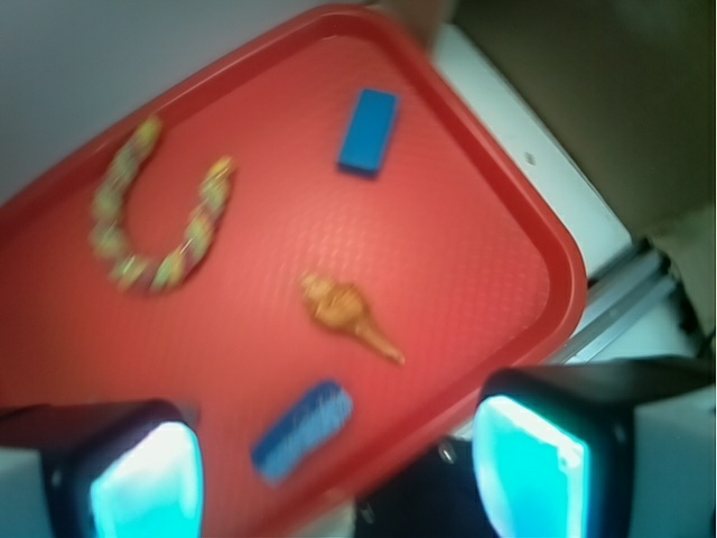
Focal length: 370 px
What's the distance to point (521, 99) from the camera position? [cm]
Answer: The estimated depth of point (521, 99) from the camera is 27.7 cm.
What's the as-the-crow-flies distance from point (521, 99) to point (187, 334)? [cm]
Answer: The Euclidean distance from point (521, 99) to point (187, 334) measures 30.2 cm.
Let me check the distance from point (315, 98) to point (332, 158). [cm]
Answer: The straight-line distance between point (315, 98) and point (332, 158) is 5.1 cm.
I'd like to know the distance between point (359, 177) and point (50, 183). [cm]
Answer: The segment joining point (359, 177) and point (50, 183) has a length of 22.7 cm.
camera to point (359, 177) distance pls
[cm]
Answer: The estimated depth of point (359, 177) from the camera is 26.3 cm.
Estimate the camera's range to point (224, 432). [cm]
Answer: The camera is separated from point (224, 432) by 23.8 cm.
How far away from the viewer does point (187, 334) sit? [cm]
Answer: Point (187, 334) has a depth from the camera of 24.8 cm.
